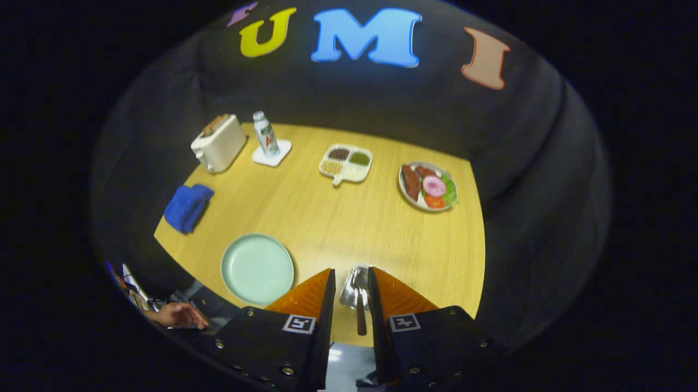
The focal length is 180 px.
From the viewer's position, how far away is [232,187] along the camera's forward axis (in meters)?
0.540

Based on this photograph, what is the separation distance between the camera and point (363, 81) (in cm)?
43.6

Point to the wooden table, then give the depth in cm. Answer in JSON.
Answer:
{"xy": [338, 223], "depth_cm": 46.0}

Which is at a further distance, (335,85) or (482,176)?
(482,176)

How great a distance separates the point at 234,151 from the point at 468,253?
954mm

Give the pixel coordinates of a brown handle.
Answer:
[361, 322]

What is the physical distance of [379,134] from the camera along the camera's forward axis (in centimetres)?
62.8

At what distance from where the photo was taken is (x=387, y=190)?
526 mm

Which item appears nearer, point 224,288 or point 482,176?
point 224,288

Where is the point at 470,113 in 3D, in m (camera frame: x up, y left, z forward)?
(0.323, -0.368, 0.401)

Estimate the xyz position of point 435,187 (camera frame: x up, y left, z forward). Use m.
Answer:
(0.056, -0.246, 0.497)

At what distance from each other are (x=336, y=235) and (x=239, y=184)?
0.420m

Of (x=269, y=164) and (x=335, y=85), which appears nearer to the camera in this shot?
(x=335, y=85)

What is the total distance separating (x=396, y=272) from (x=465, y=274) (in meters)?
0.194

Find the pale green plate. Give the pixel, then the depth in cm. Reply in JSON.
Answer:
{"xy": [256, 268], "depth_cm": 36.3}

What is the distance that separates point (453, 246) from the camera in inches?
16.38

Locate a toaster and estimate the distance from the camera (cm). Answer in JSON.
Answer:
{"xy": [218, 143], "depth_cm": 50.6}

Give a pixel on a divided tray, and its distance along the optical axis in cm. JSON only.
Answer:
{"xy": [346, 163], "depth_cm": 56.0}

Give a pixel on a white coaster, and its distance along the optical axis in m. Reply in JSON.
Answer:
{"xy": [282, 150], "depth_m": 0.633}

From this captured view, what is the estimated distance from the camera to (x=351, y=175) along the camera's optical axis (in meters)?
0.537

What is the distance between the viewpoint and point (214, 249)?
390 mm

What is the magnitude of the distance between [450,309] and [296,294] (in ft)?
0.286

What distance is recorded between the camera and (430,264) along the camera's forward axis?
15.41 inches
